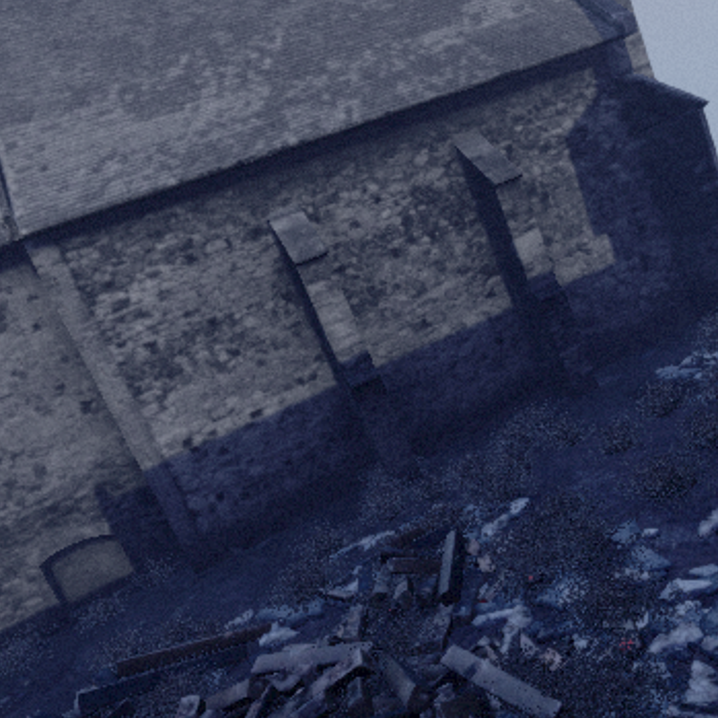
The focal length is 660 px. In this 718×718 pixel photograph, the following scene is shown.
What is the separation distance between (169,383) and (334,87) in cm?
688

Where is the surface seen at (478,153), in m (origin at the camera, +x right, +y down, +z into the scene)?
(2.60, -4.35, 13.87)

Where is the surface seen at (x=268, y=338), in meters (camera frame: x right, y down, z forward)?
(-1.70, -0.39, 13.58)

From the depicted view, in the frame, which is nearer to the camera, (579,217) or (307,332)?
(307,332)

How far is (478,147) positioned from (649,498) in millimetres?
8966

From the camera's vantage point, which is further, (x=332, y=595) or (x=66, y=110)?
(x=66, y=110)

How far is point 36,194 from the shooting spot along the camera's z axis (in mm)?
12953

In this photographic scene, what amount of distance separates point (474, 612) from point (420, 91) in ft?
34.6

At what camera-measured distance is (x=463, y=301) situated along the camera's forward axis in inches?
563

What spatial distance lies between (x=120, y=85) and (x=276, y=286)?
5194mm

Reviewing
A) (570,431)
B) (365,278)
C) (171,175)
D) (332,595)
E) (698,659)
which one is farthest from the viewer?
(365,278)

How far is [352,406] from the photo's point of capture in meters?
13.6

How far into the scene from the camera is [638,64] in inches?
693

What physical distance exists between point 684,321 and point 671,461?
7.95m

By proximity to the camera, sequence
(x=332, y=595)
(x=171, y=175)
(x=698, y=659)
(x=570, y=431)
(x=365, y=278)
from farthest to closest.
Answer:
(x=365, y=278) > (x=171, y=175) > (x=570, y=431) > (x=332, y=595) > (x=698, y=659)

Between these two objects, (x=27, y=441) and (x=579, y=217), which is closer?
(x=27, y=441)

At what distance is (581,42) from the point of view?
1423cm

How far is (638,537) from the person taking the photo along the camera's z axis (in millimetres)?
6940

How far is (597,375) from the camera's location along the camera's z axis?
1459cm

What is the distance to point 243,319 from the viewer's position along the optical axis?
13486 mm

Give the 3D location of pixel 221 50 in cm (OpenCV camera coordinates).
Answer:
(-278, -651, 1479)

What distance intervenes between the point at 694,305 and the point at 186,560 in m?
13.1

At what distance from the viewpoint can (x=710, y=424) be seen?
8776 millimetres
